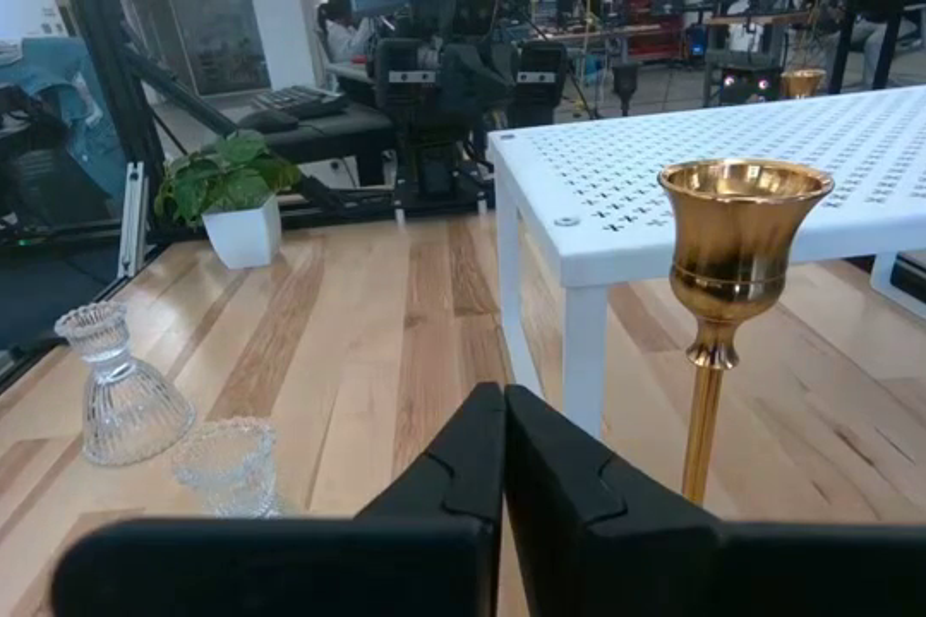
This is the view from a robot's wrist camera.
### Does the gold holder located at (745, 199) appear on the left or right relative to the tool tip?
It's right for the gold holder located at (745, 199).

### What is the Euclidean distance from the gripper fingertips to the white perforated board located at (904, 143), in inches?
10.9 inches away.

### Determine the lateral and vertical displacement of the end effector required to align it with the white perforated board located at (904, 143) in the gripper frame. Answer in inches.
You'd move 8.1 inches right and 1.5 inches up.

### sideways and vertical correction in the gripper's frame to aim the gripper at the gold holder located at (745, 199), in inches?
Move the gripper 1.9 inches right and 1.5 inches up.

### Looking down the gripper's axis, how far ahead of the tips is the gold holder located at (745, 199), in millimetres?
Around 18 millimetres forward.

